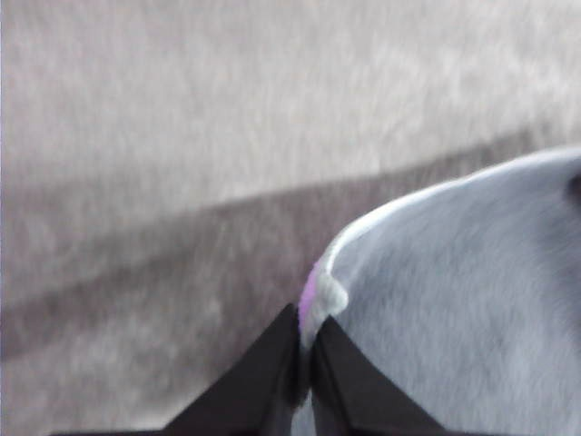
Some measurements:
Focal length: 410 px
Work out whether the spot at (401, 157) or the spot at (223, 310) is the more distant one. Answer: That's the spot at (401, 157).
Along the viewing direction, how far away is the spot at (251, 103)? Answer: Roughly 14.6 centimetres.
For this image, determine the depth of the spot at (4, 135). Answer: Its depth is about 10.8 centimetres.
How long would a straight line from the spot at (223, 310) to the spot at (251, 103) be? Answer: Estimated: 7.2 centimetres.
